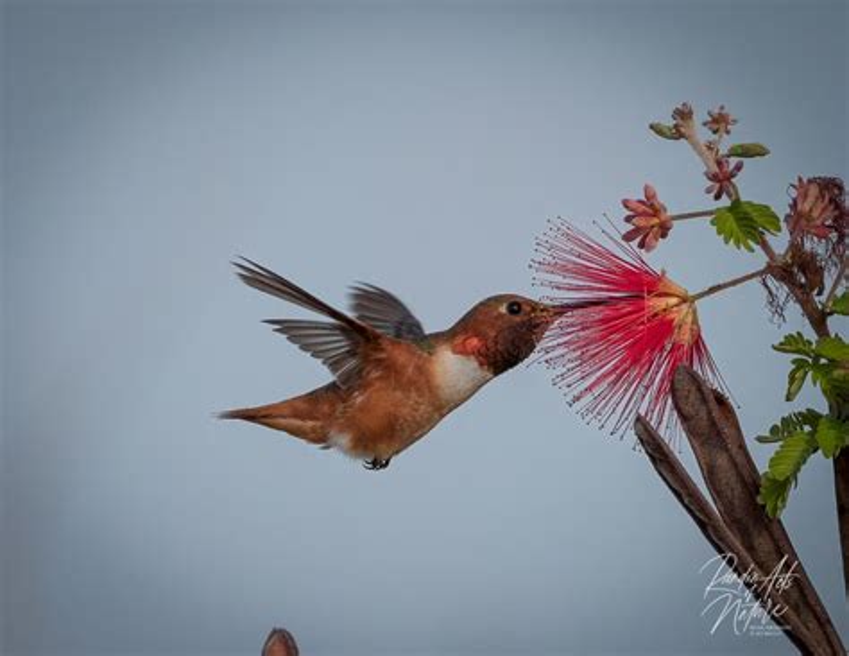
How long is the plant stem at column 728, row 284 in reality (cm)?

1.6 centimeters.

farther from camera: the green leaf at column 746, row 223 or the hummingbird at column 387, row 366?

The farther one is the hummingbird.

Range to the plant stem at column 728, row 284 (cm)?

It's 33.3 centimeters away.

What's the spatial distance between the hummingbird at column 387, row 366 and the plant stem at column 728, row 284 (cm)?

Looks like 8.9 centimeters.

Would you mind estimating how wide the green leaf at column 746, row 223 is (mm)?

The green leaf at column 746, row 223: about 10 millimeters.

